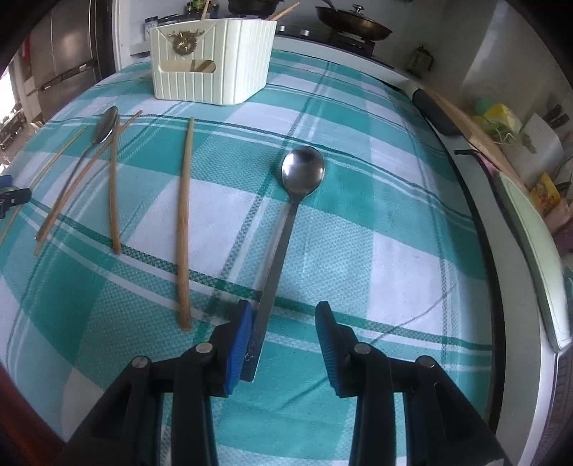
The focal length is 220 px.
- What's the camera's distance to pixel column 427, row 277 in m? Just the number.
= 0.159
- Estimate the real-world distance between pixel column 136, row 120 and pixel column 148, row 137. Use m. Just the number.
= 0.063
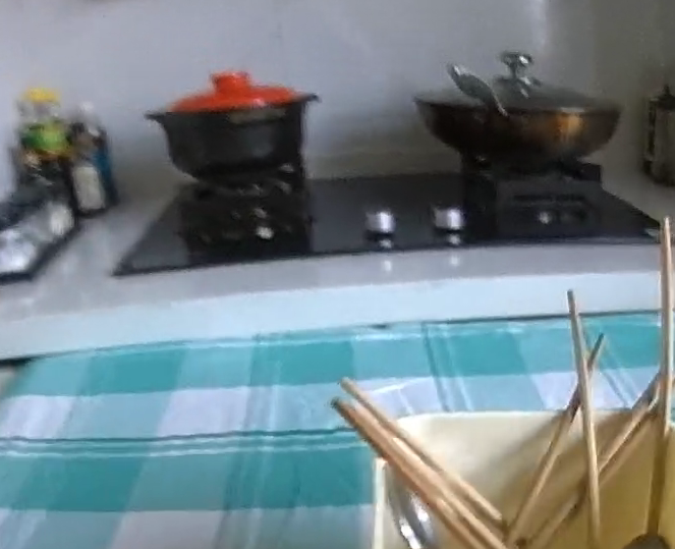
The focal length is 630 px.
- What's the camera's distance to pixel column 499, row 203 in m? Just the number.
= 0.877
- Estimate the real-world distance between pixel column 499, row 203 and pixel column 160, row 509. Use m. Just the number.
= 0.641
